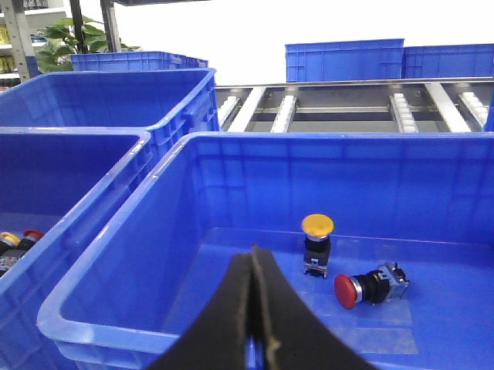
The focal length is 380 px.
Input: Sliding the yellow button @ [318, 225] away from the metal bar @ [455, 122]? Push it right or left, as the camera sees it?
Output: Left.
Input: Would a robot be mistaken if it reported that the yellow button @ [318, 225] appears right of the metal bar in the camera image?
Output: Yes.
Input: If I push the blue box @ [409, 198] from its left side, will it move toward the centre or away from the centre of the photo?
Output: Away from the centre.
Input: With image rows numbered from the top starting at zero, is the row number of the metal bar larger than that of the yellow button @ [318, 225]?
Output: No.
